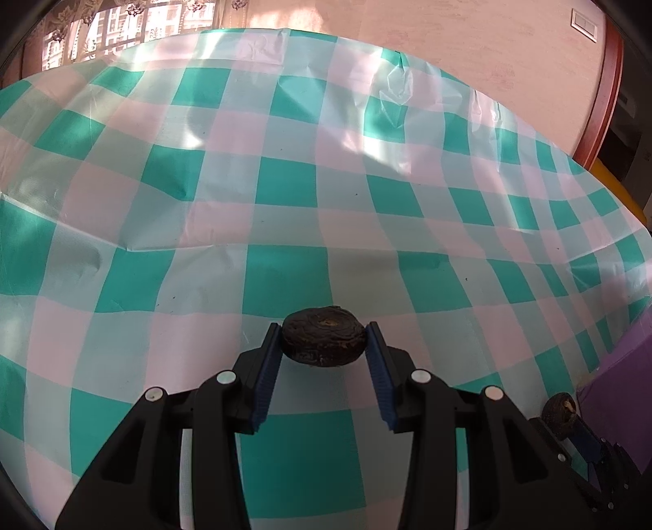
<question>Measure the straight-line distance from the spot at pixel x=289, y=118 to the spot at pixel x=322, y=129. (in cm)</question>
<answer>About 3.8 centimeters</answer>
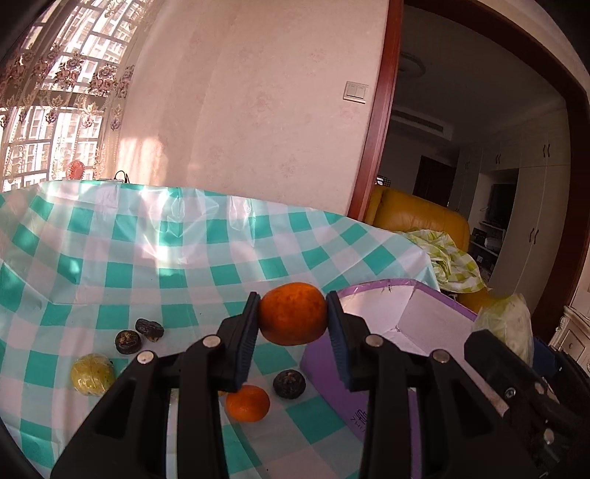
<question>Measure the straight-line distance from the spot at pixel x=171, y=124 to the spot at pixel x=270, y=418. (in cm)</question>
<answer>About 104.6 centimeters</answer>
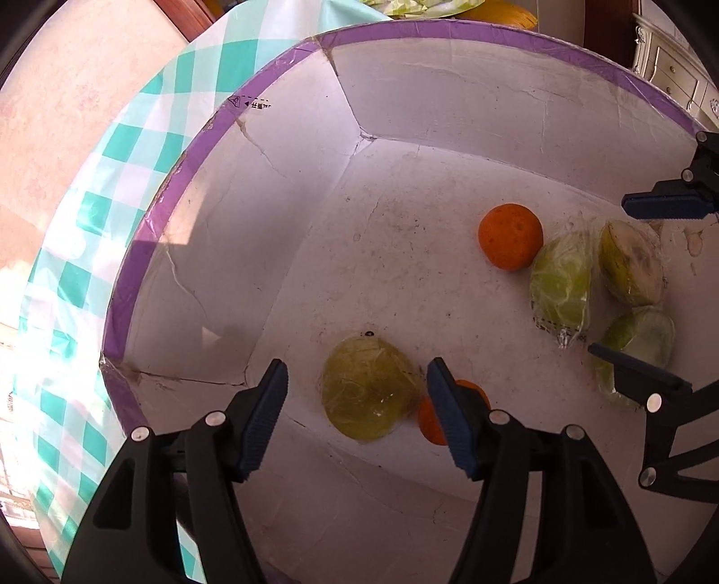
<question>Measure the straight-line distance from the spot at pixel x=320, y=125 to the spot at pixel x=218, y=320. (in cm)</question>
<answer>About 15.9 centimeters</answer>
